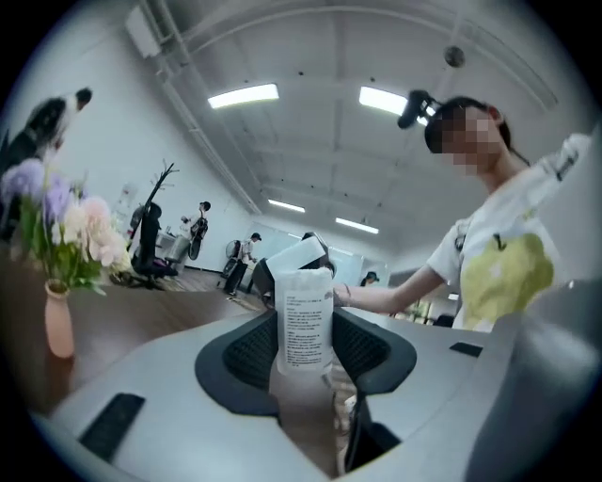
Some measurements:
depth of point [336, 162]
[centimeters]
287.2 centimeters
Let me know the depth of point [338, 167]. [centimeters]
298.1 centimeters
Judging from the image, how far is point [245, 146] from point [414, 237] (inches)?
221.6 inches
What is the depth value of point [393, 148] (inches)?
78.2 inches
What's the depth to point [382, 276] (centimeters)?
423.8 centimeters
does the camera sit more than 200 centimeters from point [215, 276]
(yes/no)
yes
